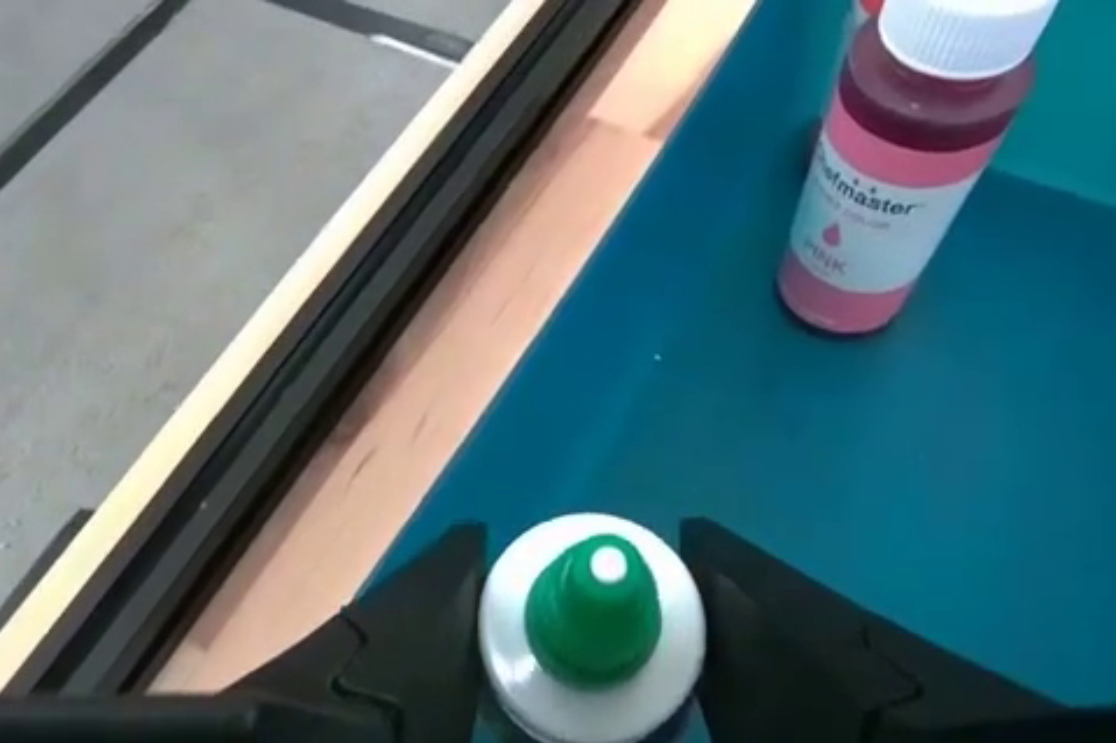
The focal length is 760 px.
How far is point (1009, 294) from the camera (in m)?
0.206
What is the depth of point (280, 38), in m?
1.461
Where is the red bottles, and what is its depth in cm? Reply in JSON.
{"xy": [900, 164], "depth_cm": 15.2}
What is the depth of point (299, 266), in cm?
23.6
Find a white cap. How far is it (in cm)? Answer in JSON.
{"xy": [520, 671], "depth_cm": 8.6}
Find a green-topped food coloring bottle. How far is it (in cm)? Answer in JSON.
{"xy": [590, 611], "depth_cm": 7.9}
